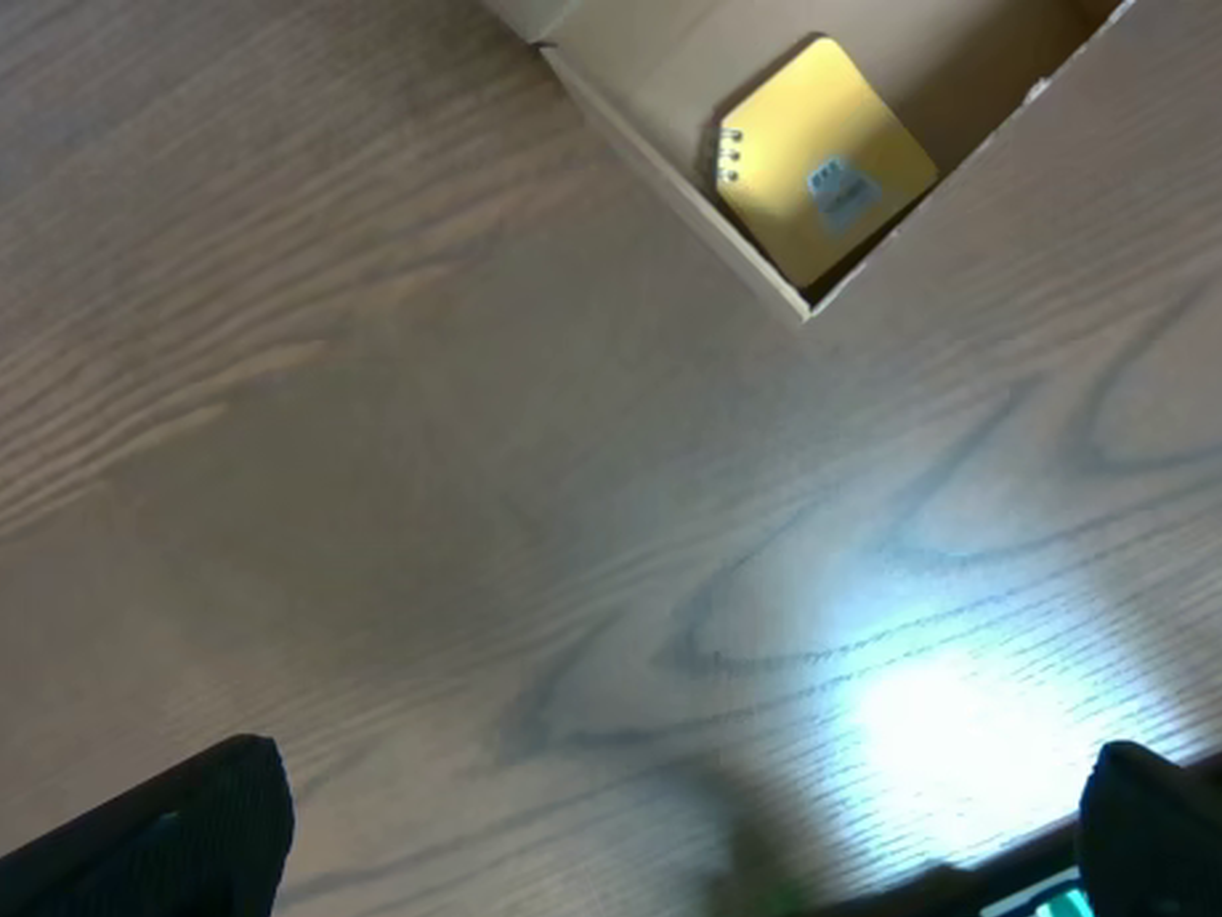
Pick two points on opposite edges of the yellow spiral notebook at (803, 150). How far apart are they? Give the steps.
Actual size ≈ 7.9 cm
Opposite edges: (756, 92), (870, 232)
Size in the image = sqrt((870 - 756)^2 + (232 - 92)^2) = 181 px
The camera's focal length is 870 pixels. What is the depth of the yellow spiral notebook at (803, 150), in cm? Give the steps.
Distance = focal length * actual size / size in the image = 870 * 7.9 / 181 = 38.0 cm
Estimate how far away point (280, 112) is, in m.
0.406
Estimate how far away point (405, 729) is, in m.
0.440
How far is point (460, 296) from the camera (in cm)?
41.0
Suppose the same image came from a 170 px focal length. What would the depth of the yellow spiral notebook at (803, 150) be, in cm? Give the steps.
Distance = focal length * actual size / size in the image = 170 * 7.9 / 181 = 7.4 cm
